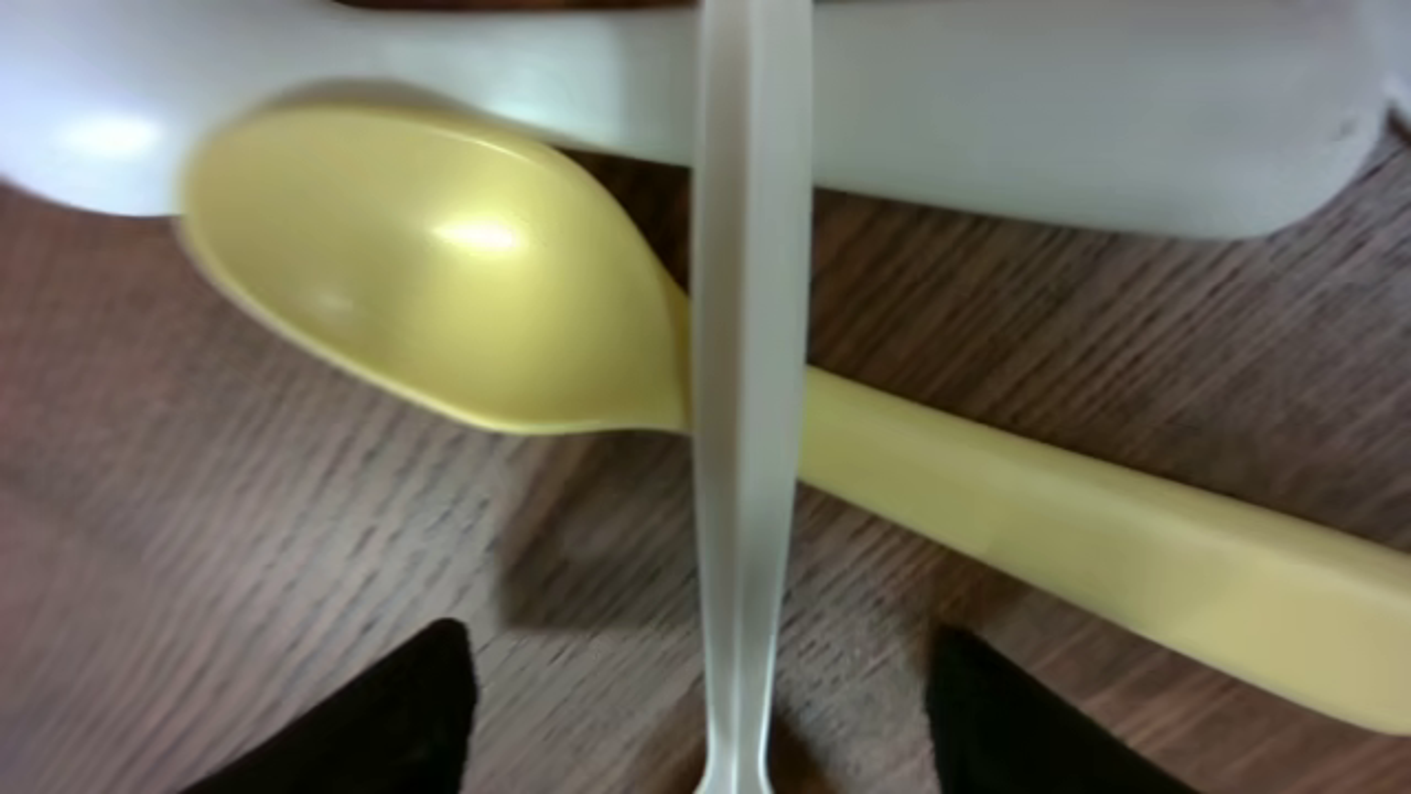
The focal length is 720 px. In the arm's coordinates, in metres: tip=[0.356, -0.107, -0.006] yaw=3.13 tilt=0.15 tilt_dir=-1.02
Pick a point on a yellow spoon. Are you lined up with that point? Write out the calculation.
Yellow spoon: at (404, 232)
Going straight down, the gripper lands at: (697, 656)
Offset right in the picture: about -0.032 m
Offset up in the picture: about 0.055 m
Picture right, in the arm's axes = (cos(yaw), sin(yaw)) = (cos(3.13), sin(3.13)) = (-1.000, 0.012)
Picture up, in the arm's axes = (-sin(yaw), cos(yaw)) = (-0.012, -1.000)
Move = offset right * picture right + offset up * picture up = -0.032 * (-1.000, 0.012) + 0.055 * (-0.012, -1.000) = (0.031, -0.055) m
Goal = tip + move = (0.356, -0.107) + (0.031, -0.055) = (0.387, -0.162) m
Length of the move = sqrt(0.031^2 + (-0.055)^2) = 0.063 m
Lined up (within 0.02 m)? 0.063 >= 0.02, so no
